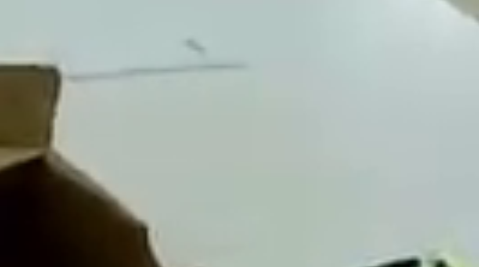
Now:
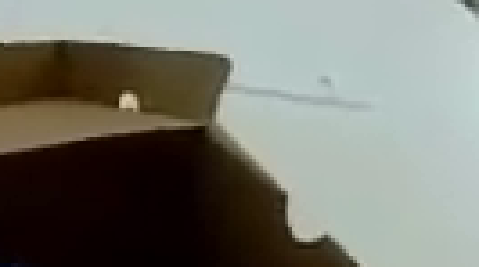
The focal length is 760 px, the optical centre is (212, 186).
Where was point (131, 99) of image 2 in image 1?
out of view
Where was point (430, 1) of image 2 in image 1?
out of view
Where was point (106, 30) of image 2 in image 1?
out of view
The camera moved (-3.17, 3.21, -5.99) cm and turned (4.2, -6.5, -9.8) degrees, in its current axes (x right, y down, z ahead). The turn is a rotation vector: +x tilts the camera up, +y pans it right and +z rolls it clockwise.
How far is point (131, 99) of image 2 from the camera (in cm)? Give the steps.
In image 1: out of view, so can't triangulate
Depth by eye ~ 45.0 cm
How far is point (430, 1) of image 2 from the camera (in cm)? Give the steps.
In image 1: out of view, so can't triangulate
Depth by eye ~ 109.3 cm
